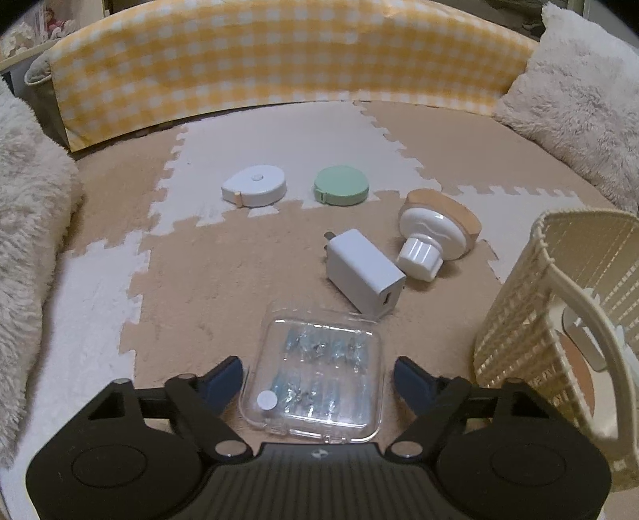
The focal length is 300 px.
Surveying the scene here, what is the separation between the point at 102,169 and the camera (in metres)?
0.32

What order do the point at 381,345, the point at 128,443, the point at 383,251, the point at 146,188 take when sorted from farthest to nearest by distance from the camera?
the point at 146,188 > the point at 383,251 > the point at 381,345 > the point at 128,443

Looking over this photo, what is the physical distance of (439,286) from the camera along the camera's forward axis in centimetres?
20.3

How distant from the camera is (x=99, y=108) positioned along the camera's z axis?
31.4cm

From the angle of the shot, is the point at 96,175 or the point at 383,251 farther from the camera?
the point at 96,175

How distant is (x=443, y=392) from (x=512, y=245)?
0.708 ft

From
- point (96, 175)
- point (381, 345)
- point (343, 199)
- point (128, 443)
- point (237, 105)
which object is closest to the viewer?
point (128, 443)

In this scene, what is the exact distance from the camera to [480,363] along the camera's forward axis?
5.75 inches

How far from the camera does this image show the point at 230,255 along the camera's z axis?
218mm

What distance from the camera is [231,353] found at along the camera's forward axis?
0.17m

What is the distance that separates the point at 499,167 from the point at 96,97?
0.62 metres

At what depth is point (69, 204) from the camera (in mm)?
221

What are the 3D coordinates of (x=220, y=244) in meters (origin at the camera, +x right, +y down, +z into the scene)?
(-0.077, -0.037, 0.225)

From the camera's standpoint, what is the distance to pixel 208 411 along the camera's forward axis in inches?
3.03

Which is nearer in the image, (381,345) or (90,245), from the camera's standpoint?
(381,345)

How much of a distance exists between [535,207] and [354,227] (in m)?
0.24

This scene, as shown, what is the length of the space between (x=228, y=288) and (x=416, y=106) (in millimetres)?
487

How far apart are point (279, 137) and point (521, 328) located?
34.6 cm

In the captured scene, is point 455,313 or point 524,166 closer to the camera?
point 455,313

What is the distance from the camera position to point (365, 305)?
7.02 inches

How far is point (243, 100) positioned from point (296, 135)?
0.513 feet

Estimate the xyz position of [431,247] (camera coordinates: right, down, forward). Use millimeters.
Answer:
(74, -29, 184)

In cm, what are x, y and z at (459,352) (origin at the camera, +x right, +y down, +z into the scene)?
(8.9, 3.8, 17.2)
